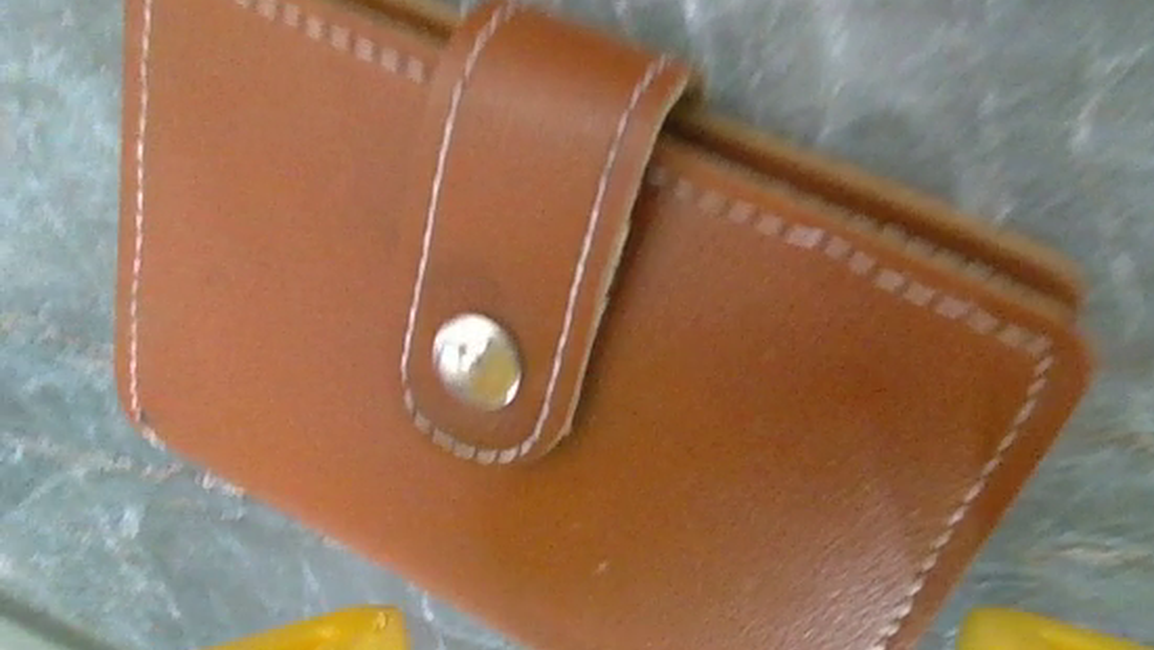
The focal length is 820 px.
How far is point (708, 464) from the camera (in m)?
0.087
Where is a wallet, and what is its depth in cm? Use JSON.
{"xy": [685, 397], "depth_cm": 8.4}
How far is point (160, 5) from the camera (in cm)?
8.6
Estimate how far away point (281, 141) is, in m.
0.086
